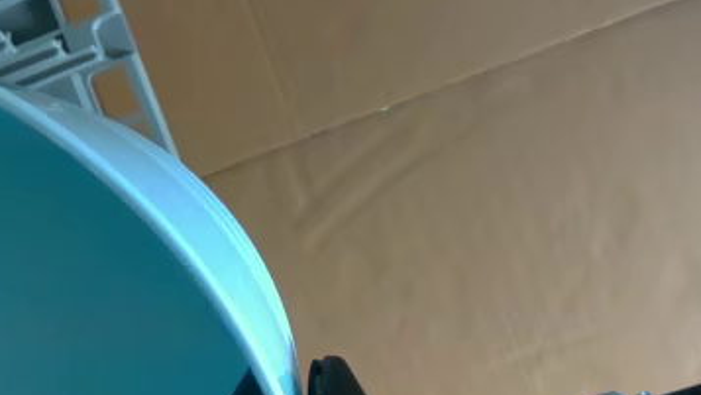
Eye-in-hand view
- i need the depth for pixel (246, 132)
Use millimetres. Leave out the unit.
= 613
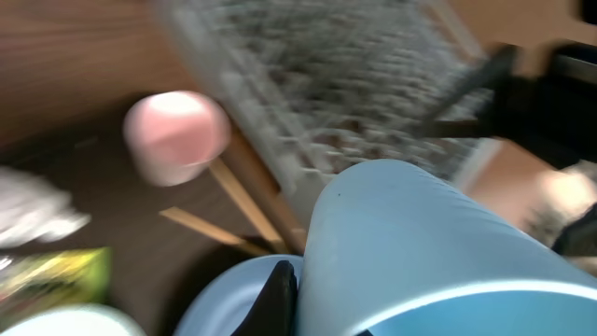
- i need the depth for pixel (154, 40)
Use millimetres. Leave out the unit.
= 390
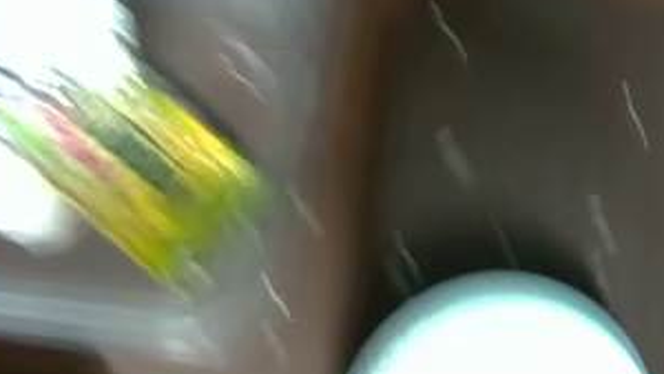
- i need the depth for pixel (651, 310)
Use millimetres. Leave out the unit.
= 295
